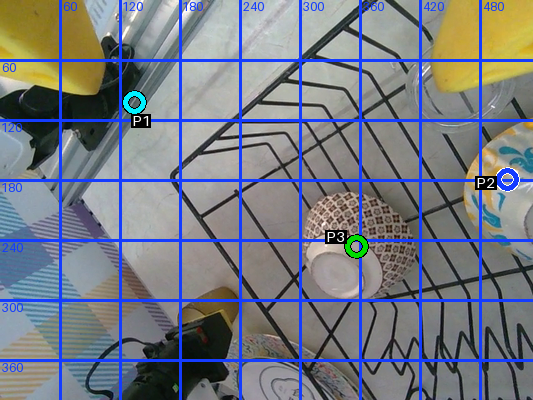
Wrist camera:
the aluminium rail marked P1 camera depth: 18.2 inches
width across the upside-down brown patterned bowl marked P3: 4.2 inches
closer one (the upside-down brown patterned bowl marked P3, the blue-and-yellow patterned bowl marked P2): The blue-and-yellow patterned bowl
